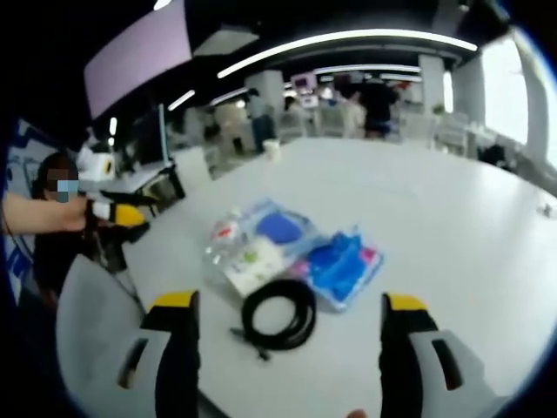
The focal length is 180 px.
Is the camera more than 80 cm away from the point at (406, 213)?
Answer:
No
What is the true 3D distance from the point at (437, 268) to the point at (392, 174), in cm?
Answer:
38.8
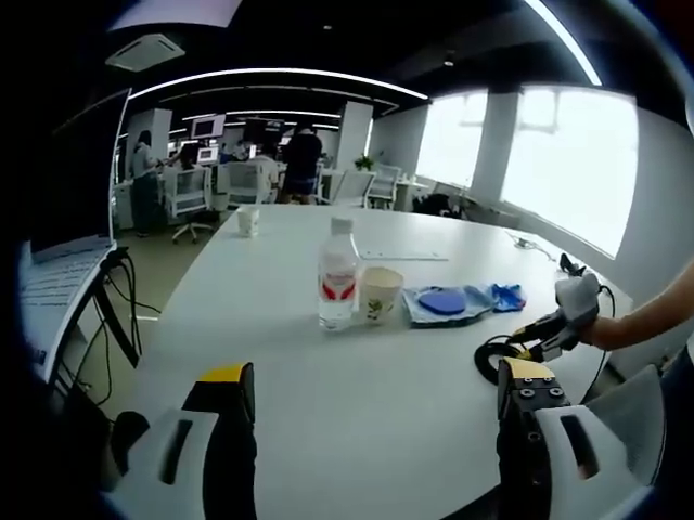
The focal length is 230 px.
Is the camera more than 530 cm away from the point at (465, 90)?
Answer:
No
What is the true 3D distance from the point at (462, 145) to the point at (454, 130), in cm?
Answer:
39.7
